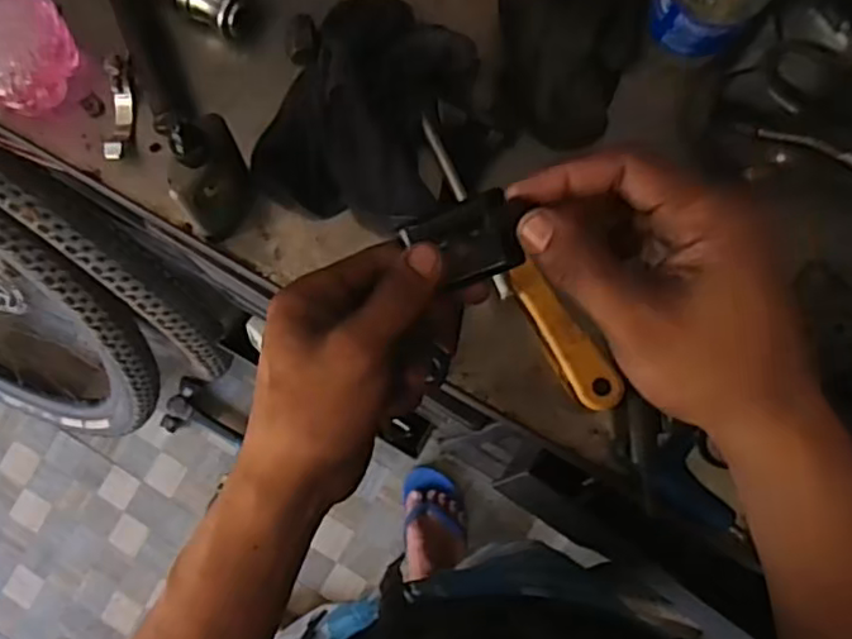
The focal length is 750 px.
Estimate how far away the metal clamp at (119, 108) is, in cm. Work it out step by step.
Edge pixels: (121, 56), (117, 161)
Physical size: about 8.2 cm
Size in the image = sqrt((121 - 117)^2 + (161 - 56)^2) = 105 px
Depth = focal length * physical size / size in the image = 750 * 8.2 / 105 = 58.6 cm
